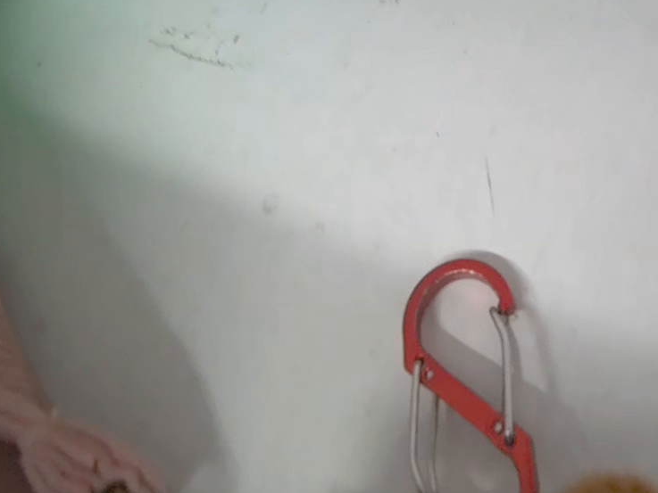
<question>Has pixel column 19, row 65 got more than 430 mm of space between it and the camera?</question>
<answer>no</answer>
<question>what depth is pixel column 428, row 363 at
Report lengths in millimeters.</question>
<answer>117 mm.</answer>
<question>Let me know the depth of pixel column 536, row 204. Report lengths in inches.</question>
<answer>4.6 in.</answer>
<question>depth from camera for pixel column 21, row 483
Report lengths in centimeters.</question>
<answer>Roughly 13.2 cm from the viewpoint.</answer>
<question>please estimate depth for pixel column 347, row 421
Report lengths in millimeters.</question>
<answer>That's 125 mm.</answer>
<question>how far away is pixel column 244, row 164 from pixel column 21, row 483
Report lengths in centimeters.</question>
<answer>Straight line: 7.5 cm.</answer>
